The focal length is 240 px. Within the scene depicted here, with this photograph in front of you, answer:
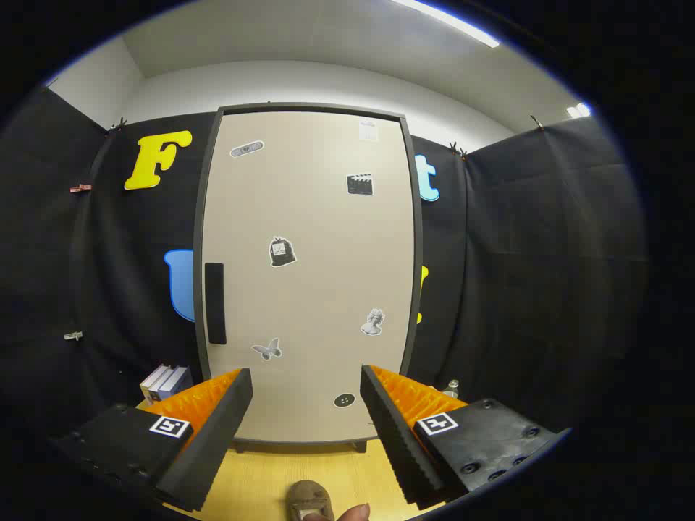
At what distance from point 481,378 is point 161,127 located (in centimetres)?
202.6

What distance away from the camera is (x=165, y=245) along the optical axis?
673 mm

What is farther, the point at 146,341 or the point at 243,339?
the point at 146,341

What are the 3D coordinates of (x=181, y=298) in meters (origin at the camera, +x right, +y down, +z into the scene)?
(-0.572, 0.150, 0.669)

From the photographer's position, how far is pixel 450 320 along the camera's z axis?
1.115 metres

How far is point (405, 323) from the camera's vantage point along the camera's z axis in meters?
0.412

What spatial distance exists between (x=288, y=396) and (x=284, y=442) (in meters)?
0.172

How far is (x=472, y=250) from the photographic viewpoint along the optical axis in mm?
1096

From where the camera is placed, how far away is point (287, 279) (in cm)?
37.6

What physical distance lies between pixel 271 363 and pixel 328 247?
0.256 m

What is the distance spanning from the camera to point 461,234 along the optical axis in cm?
112.1

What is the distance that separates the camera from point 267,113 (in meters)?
0.375

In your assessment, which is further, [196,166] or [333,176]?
[196,166]

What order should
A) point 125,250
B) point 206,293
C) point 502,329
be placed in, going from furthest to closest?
point 502,329
point 125,250
point 206,293

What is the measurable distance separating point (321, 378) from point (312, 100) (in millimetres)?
1306

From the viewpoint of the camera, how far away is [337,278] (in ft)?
1.282

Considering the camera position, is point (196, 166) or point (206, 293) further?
point (196, 166)

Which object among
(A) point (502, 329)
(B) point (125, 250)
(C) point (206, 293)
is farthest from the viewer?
(A) point (502, 329)

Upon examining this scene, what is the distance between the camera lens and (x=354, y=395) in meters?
0.397

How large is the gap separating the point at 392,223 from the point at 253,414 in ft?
1.672

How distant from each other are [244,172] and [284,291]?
253 mm

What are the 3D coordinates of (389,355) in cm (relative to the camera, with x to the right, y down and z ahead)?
(8.4, 20.0, 40.6)

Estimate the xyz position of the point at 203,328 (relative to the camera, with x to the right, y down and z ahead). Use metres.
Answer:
(-0.252, 0.138, 0.348)
